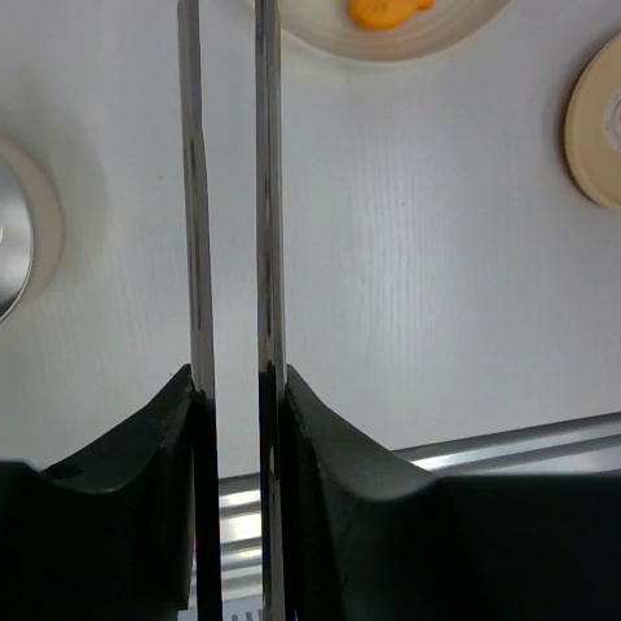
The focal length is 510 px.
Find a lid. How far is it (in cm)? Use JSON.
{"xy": [604, 123], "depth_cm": 31.0}
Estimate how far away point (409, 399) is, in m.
0.356
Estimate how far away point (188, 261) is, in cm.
32.1
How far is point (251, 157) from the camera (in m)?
0.309
